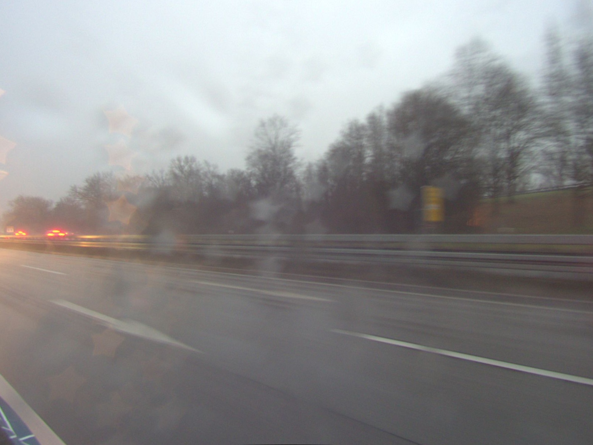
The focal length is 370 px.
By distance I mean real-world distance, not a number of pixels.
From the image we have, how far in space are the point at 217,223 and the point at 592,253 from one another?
5255 centimetres

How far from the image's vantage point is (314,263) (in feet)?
44.6

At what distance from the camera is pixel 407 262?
9.62m

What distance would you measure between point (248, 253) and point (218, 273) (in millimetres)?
1574

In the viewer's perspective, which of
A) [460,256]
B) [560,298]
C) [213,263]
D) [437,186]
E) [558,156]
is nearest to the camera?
[560,298]

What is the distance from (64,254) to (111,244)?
5.01m

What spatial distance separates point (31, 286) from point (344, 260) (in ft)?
28.5

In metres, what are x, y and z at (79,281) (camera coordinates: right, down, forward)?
(-6.66, 1.76, 11.24)

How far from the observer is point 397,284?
9.10m

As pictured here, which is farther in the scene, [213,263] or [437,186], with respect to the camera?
[437,186]

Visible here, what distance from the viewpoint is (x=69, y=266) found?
15694 millimetres

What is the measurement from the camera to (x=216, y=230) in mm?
49757

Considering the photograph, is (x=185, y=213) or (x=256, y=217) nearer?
(x=256, y=217)

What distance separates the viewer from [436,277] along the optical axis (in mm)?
9135

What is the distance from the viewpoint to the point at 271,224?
155ft

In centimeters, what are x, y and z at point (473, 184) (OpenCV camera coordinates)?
(1379, -290, 2898)

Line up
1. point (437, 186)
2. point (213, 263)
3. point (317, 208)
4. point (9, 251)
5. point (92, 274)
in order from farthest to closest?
point (317, 208)
point (9, 251)
point (437, 186)
point (213, 263)
point (92, 274)

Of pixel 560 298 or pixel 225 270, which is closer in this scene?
pixel 560 298

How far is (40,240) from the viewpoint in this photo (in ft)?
107

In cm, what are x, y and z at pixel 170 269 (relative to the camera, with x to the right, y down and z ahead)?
(-486, 177, 1424)

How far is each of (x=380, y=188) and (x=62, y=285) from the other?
1362 inches

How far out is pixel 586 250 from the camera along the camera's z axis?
4.42 m

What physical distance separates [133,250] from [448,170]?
23.5 metres
